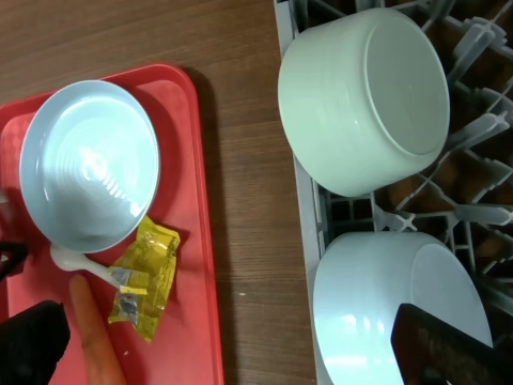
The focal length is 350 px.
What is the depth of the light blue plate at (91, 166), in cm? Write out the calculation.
Physical size ≈ 18.6 cm
Edges: (63, 247), (116, 85)
Size in pixels = sqrt((116 - 63)^2 + (247 - 85)^2) = 170 px
Depth = focal length * physical size / size in pixels = 350 * 18.6 / 170 = 38.3 cm
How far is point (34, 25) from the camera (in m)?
0.428
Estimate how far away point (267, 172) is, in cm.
32.5
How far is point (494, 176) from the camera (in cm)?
24.7
